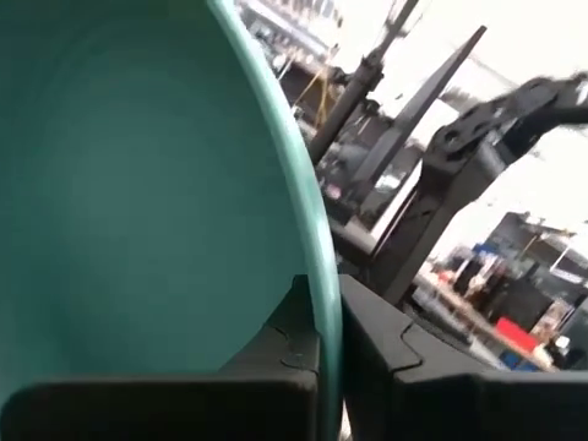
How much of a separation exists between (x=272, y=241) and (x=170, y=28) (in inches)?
2.82

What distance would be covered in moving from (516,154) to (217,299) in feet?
1.35

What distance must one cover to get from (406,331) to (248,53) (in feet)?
0.20

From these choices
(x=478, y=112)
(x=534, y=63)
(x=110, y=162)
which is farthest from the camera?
(x=534, y=63)

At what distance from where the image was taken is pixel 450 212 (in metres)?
0.43

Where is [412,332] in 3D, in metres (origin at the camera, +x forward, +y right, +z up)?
(0.071, 0.021, -0.020)

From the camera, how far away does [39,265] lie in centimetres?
17.1

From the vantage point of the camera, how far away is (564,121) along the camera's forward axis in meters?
0.39

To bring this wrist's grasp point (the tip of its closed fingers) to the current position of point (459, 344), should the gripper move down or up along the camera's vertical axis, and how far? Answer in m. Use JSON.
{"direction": "down", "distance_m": 0.292}

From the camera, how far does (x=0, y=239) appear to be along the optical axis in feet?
0.56

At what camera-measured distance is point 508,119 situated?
1.308 ft

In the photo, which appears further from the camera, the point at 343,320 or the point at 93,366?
the point at 93,366

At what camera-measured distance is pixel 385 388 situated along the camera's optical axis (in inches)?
2.47

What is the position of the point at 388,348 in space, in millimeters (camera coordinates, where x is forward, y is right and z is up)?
(65, 16, -21)

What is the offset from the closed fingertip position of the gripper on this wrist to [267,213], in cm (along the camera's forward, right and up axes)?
(0.7, -1.6, 2.2)

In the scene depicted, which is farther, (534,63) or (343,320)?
(534,63)

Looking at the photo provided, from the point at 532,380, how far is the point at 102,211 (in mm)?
158

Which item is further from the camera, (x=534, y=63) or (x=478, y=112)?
(x=534, y=63)

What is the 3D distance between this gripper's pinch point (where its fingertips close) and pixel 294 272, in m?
0.01

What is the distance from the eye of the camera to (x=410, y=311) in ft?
3.35

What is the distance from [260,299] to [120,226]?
0.228 feet

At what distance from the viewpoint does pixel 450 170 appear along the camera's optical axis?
1.348ft

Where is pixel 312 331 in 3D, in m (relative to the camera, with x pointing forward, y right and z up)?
(0.072, 0.003, -0.020)

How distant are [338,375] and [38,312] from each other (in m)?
0.15

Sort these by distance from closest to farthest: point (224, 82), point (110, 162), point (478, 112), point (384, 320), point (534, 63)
point (384, 320), point (224, 82), point (110, 162), point (478, 112), point (534, 63)

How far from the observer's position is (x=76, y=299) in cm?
16.7

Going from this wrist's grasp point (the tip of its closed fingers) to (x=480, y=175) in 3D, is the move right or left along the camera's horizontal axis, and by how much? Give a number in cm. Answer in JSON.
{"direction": "right", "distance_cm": 19.1}
